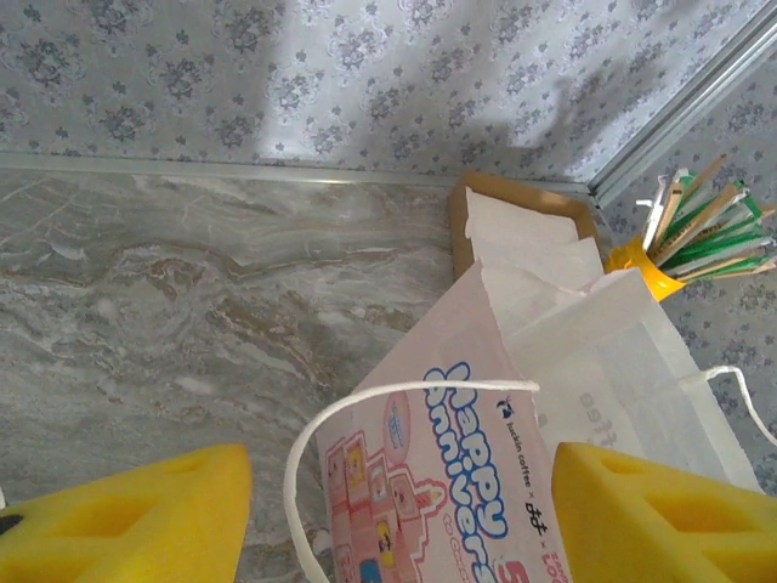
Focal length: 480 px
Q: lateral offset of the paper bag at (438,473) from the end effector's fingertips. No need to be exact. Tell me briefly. About 2 cm right, I think.
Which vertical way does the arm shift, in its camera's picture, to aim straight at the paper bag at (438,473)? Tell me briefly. Down, in the camera frame.
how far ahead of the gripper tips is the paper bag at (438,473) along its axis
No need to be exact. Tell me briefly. Something like 11 cm.
